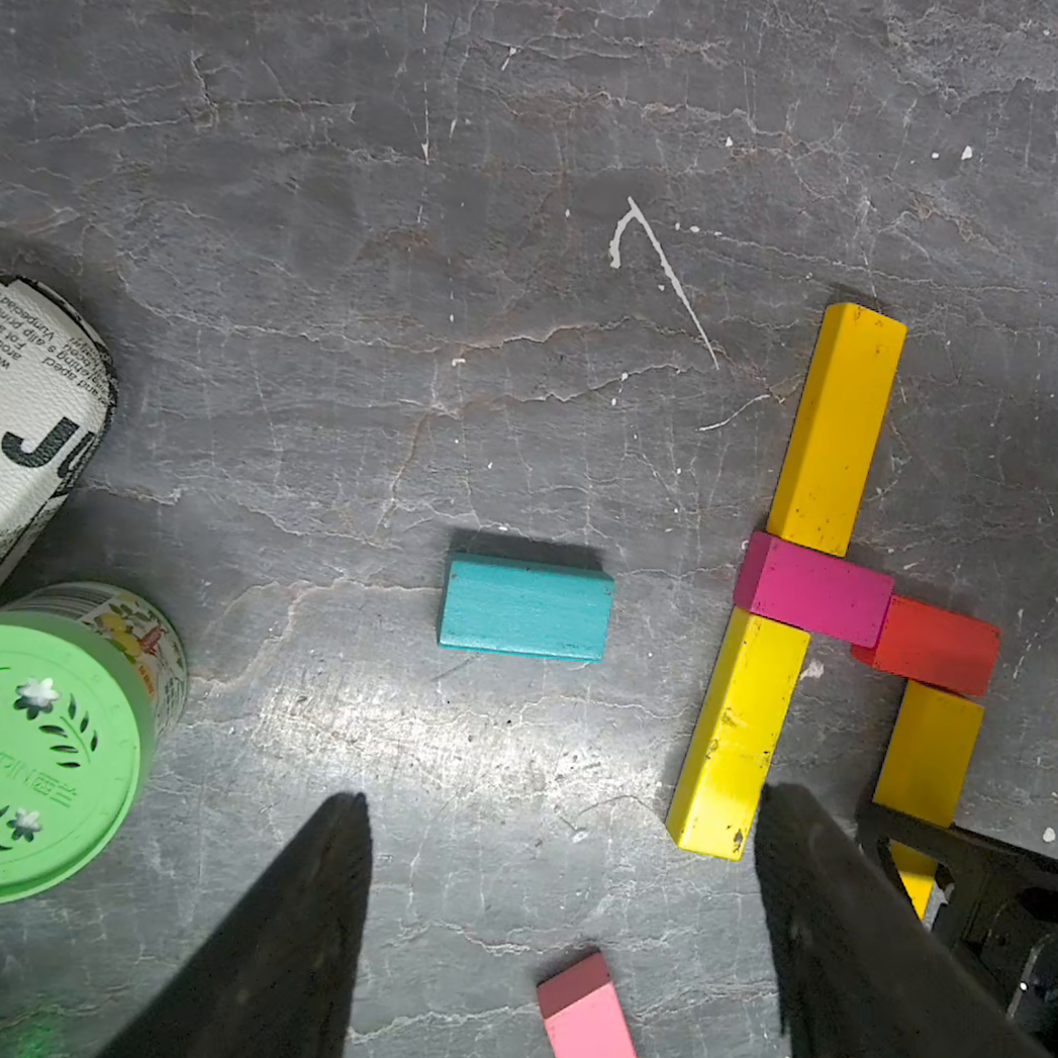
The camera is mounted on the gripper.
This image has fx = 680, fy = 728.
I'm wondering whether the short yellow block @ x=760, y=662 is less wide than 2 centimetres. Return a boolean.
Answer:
false
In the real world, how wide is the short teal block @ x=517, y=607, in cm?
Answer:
About 3.0 centimetres, judging by the image.
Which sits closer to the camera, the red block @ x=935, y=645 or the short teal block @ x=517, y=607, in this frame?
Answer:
Closer: the short teal block
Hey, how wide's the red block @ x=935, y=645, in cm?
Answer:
It measures about 2.9 centimetres.
